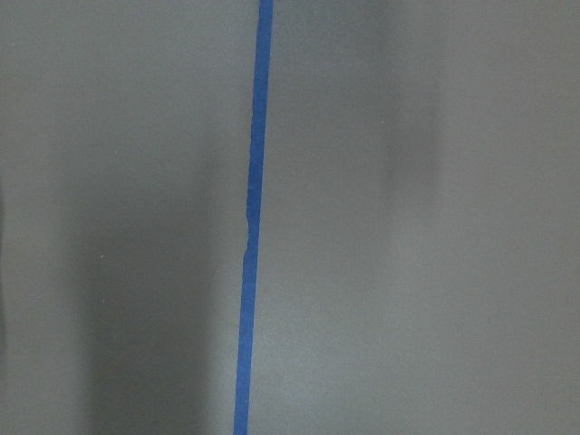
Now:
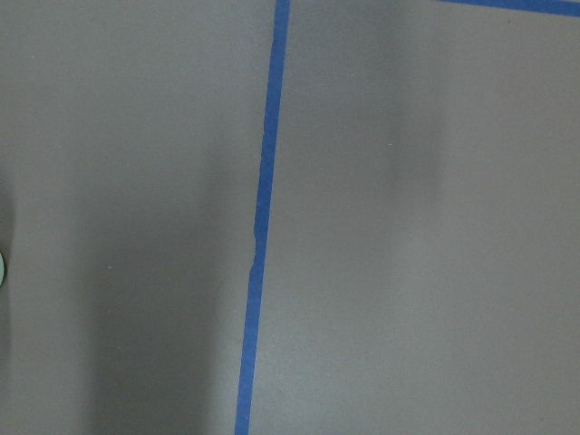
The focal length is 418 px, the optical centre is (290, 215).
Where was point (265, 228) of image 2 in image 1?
[258, 212]
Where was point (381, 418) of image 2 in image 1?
[379, 397]
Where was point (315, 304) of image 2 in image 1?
[311, 286]
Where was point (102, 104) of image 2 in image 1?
[86, 90]
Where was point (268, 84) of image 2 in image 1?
[256, 64]
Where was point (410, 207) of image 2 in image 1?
[403, 186]
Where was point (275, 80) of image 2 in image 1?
[263, 59]
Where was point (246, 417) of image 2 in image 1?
[245, 401]
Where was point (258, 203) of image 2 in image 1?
[250, 187]
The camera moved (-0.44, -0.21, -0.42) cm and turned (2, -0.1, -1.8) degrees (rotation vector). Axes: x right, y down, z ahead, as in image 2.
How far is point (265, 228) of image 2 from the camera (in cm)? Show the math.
Same point in image 1: (258, 212)
Lens distortion: small
Corrected for the turn = (258, 212) rotated by (-2, 0.1, 1.8) degrees = (259, 226)
Disparity in x = 259 - 265 = -6 px, too small to triangulate
Depth by eye ~ 29.8 cm
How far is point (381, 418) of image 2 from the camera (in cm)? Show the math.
Same point in image 1: (379, 397)
Lens distortion: small
Corrected for the turn = (379, 397) rotated by (-2, 0.1, 1.8) degrees = (375, 417)
Disparity in x = 375 - 381 = -6 px, too small to triangulate
Depth by eye ~ 30.5 cm
